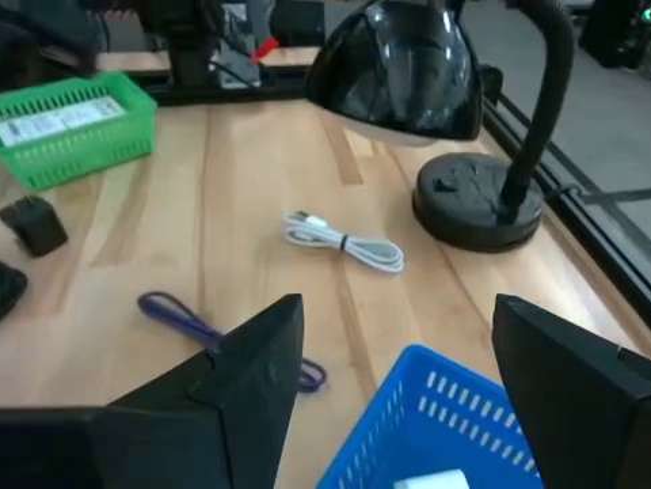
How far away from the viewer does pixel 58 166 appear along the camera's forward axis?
0.452m

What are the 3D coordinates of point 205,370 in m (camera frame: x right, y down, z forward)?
(-0.019, 0.020, 0.071)

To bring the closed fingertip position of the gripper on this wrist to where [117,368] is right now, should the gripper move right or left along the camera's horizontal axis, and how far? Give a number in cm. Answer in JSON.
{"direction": "left", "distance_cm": 16.2}

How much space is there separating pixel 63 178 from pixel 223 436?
0.481 meters

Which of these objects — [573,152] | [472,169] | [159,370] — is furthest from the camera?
[573,152]

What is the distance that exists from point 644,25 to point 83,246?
3506mm

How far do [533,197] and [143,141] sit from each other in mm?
409

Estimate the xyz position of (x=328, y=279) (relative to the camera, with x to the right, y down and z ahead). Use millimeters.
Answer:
(4, 29, 373)

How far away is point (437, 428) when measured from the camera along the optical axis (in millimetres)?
273

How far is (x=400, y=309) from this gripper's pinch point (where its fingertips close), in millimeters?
247

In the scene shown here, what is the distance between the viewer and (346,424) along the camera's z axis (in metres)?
0.283

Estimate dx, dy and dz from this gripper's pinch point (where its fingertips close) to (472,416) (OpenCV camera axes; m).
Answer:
(0.067, 0.084, 0.146)

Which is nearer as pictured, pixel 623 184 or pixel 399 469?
pixel 399 469

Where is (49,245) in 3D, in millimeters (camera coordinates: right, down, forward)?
(-232, 1, 393)

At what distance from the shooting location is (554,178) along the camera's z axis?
0.446m

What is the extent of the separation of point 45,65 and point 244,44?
35.4 cm

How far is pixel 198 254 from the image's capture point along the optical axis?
0.395 meters

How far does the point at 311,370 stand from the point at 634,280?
0.273 m

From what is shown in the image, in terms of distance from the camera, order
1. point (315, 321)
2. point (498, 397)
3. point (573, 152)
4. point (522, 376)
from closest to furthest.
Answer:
1. point (522, 376)
2. point (498, 397)
3. point (315, 321)
4. point (573, 152)

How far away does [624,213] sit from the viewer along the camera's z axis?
5.642 feet

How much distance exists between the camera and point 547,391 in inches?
3.00

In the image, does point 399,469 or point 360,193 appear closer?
point 399,469

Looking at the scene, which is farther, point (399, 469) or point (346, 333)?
point (346, 333)

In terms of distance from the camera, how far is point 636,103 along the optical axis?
244.6 centimetres

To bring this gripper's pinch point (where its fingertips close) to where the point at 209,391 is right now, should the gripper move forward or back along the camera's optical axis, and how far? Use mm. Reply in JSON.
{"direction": "back", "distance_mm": 44}

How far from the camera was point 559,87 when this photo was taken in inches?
13.20

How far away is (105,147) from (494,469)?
453mm
